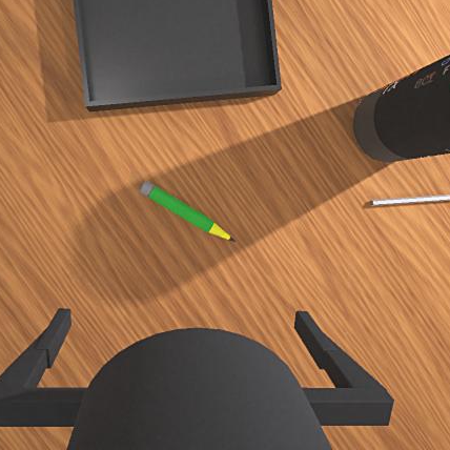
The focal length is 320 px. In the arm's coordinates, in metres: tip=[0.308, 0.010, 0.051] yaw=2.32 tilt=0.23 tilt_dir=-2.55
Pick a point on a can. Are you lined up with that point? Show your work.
Can: pixel (445, 104)
Spot straight below the gripper: (171, 264)
Offset right in the picture ≈ 0.159 m
Offset up in the picture ≈ 0.118 m
Picture right, in the arm's axes = (cos(yaw), sin(yaw)) = (cos(2.32), sin(2.32)) = (-0.681, 0.732)
Picture up, in the arm's axes = (-sin(yaw), cos(yaw)) = (-0.732, -0.681)
Move = offset right × picture right + offset up × picture up = 0.159 × (-0.681, 0.732) + 0.118 × (-0.732, -0.681) = (-0.195, 0.036) m
Goal = tip + move = (0.308, 0.010) + (-0.195, 0.036) = (0.113, 0.046) m
Distance to move = √((-0.195)² + 0.036²) = 0.198 m
Lined up (within 0.02 m)? 0.198 ≥ 0.02, so no
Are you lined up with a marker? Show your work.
Marker: pixel (182, 209)
Spot straight below the gripper: (171, 264)
Offset right in the picture ≈ 0.007 m
Offset up in the picture ≈ 0.048 m
Picture right, in the arm's axes = (cos(yaw), sin(yaw)) = (cos(2.32), sin(2.32)) = (-0.681, 0.732)
Picture up, in the arm's axes = (-sin(yaw), cos(yaw)) = (-0.732, -0.681)
Move = offset right × picture right + offset up × picture up = 0.007 × (-0.681, 0.732) + 0.048 × (-0.732, -0.681) = (-0.040, -0.028) m
Goal = tip + move = (0.308, 0.010) + (-0.040, -0.028) = (0.268, -0.018) m
Distance to move = √((-0.040)² + (-0.028)²) = 0.049 m
Lined up (within 0.02 m)? 0.049 ≥ 0.02, so no
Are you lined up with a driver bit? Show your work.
Driver bit: pixel (415, 200)
Spot straight below the gripper: (171, 264)
Offset right in the picture ≈ 0.219 m
Offset up in the picture ≈ 0.062 m
Picture right, in the arm's axes = (cos(yaw), sin(yaw)) = (cos(2.32), sin(2.32)) = (-0.681, 0.732)
Picture up, in the arm's axes = (-sin(yaw), cos(yaw)) = (-0.732, -0.681)
Move = offset right × picture right + offset up × picture up = 0.219 × (-0.681, 0.732) + 0.062 × (-0.732, -0.681) = (-0.195, 0.118) m
Goal = tip + move = (0.308, 0.010) + (-0.195, 0.118) = (0.113, 0.128) m
Distance to move = √((-0.195)² + 0.118²) = 0.228 m
Lined up (within 0.02 m)? 0.228 ≥ 0.02, so no
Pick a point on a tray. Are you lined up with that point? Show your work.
Tray: pixel (172, 24)
Spot straight below the gripper: (171, 264)
Offset right in the picture ≈ -0.004 m
Offset up in the picture ≈ 0.206 m
Picture right, in the arm's axes = (cos(yaw), sin(yaw)) = (cos(2.32), sin(2.32)) = (-0.681, 0.732)
Picture up, in the arm's axes = (-sin(yaw), cos(yaw)) = (-0.732, -0.681)
Move = offset right × picture right + offset up × picture up = -0.004 × (-0.681, 0.732) + 0.206 × (-0.732, -0.681) = (-0.148, -0.143) m
Goal = tip + move = (0.308, 0.010) + (-0.148, -0.143) = (0.160, -0.133) m
Distance to move = √((-0.148)² + (-0.143)²) = 0.206 m
Lined up (within 0.02 m)? 0.206 ≥ 0.02, so no
